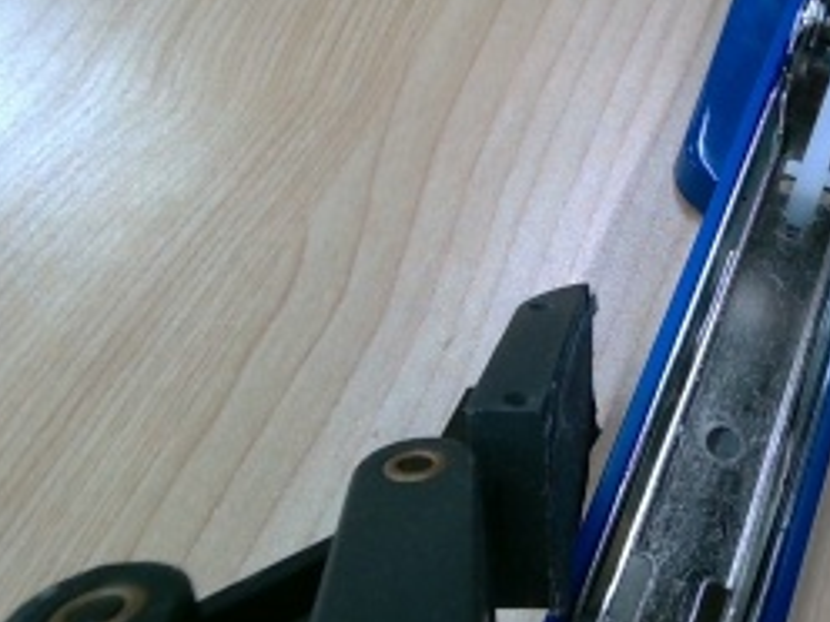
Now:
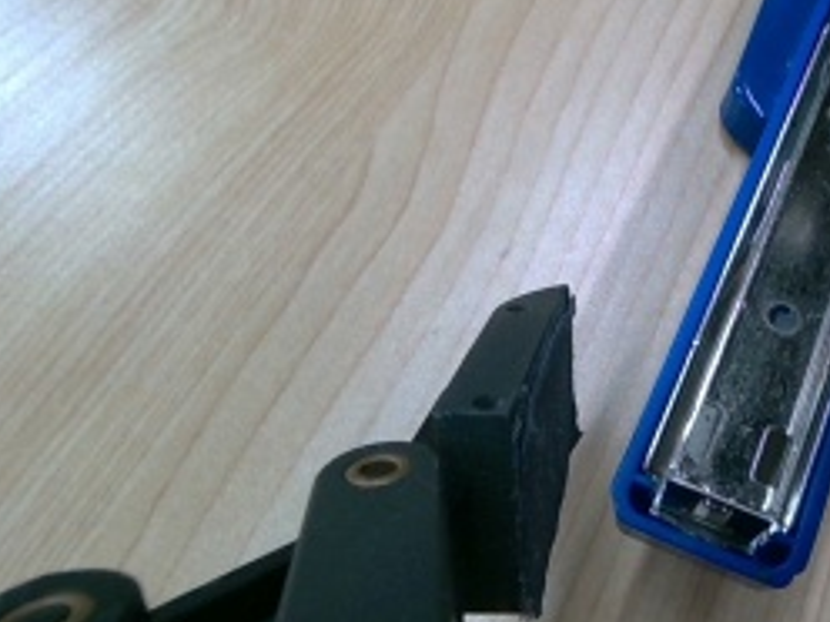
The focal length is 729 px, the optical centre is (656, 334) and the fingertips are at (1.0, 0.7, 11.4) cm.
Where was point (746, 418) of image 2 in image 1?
[680, 571]
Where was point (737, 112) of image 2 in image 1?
[690, 173]
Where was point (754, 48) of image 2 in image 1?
[707, 100]
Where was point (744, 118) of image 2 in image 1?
[697, 180]
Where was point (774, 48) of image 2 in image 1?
[728, 99]
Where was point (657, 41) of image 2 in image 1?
[606, 95]
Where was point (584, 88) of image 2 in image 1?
[530, 152]
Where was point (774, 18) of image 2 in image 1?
[728, 66]
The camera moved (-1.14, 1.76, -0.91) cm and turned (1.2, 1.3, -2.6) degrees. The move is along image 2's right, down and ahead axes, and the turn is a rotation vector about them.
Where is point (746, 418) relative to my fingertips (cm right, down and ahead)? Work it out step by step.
In image 1: (680, 571)
Lens distortion: small
With the camera's turn undone = (680, 571) rotated by (-1.2, -1.3, 2.6) degrees = (652, 588)
Parallax in y = 588 − 418 = 170 px
Pixels from centre = 588 − 334 = 254 px
Depth = (focal length × move down − pixels from centre × move ahead) / parallax = (729 × 1.76 − 254 × (-0.91)) / 170 = (1283.04 − (-231.14)) / 170 = 1514.18 / 170 = 8.9 cm
Right of the camera = (x − centre x) × depth / focal length = (746 − 656) × 8.9 / 729 = 1.1 cm
Down from the camera = (y − centre y) × depth / focal length = (418 − 334) × 8.9 / 729 = 1.0 cm
Offset = (right, down, depth) − fingertips = (1.1, 1.0, 8.9) − (1.0, 0.7, 11.4) = (0.1, 0.3, -2.5) cm
Between the fingers? yes
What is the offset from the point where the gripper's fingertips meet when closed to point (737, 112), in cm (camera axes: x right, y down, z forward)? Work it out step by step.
In image 1: (690, 173)
Lens distortion: small
With the camera's turn undone = (690, 173) rotated by (-1.2, -1.3, 2.6) degrees = (680, 190)
Parallax in y = 190 − 112 = 78 px
Pixels from centre = 190 − 334 = -144 px
Depth = (focal length × move down − pixels from centre × move ahead) / parallax = (729 × 1.76 − (-144) × (-0.91)) / 78 = (1283.04 − 131.04) / 78 = 1152 / 78 = 14.8 cm
Right of the camera = (x − centre x) × depth / focal length = (737 − 656) × 14.8 / 729 = 1.6 cm
Down from the camera = (y − centre y) × depth / focal length = (112 − 334) × 14.8 / 729 = -4.5 cm
Offset = (right, down, depth) − fingertips = (1.6, -4.5, 14.8) − (1.0, 0.7, 11.4) = (0.6, -5.2, 3.4) cm
Between the fingers? no
